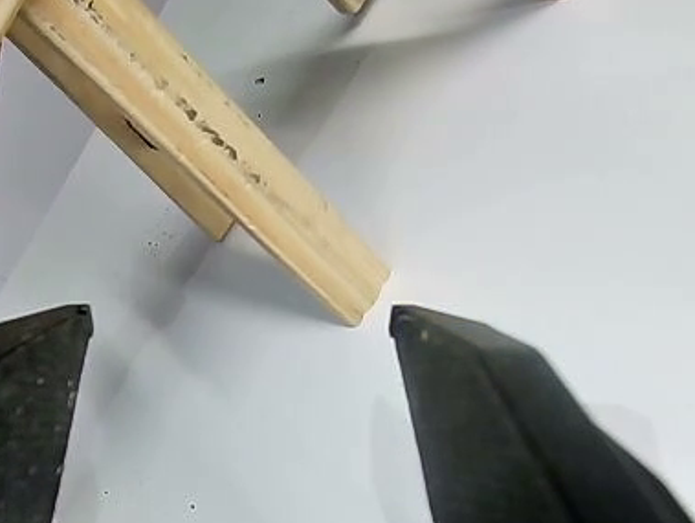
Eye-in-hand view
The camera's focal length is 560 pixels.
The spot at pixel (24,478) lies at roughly 7 centimeters from the camera.
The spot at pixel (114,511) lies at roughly 35 centimeters from the camera.
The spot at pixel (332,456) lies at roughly 26 centimeters from the camera.
